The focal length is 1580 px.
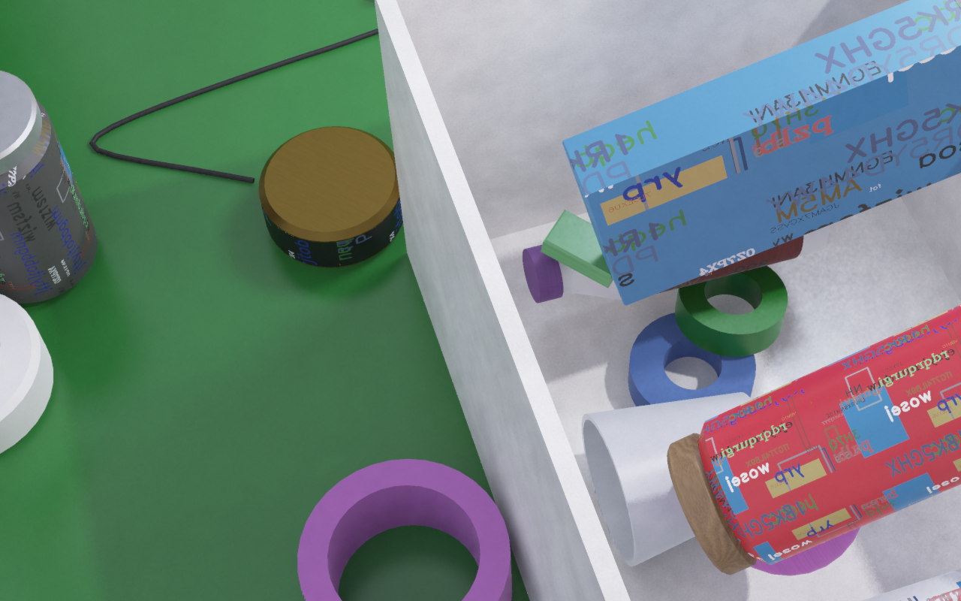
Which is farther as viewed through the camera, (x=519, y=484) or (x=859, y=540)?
(x=859, y=540)

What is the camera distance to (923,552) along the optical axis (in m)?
0.82

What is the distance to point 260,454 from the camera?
2.855 feet

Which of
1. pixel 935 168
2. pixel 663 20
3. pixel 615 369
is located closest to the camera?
pixel 935 168

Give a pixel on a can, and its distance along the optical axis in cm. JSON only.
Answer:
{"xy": [331, 197], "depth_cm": 92.0}

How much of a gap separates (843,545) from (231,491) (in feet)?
1.08

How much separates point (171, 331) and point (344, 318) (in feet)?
0.33

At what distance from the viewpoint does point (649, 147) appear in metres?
0.73

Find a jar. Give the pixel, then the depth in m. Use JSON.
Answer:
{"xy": [826, 450], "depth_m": 0.642}

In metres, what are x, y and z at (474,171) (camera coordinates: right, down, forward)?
(-0.004, -0.072, 0.880)

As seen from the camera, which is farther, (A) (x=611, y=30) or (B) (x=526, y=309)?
(B) (x=526, y=309)

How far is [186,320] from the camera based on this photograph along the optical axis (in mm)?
919

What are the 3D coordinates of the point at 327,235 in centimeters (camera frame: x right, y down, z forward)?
(-8.8, -3.7, 90.7)

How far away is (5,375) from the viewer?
0.86 metres

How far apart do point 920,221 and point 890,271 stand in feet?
0.12

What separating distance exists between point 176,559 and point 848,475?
0.37 meters

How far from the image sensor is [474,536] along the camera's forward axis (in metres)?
0.80

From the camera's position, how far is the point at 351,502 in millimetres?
799

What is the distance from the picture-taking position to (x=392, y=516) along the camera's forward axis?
32.74 inches
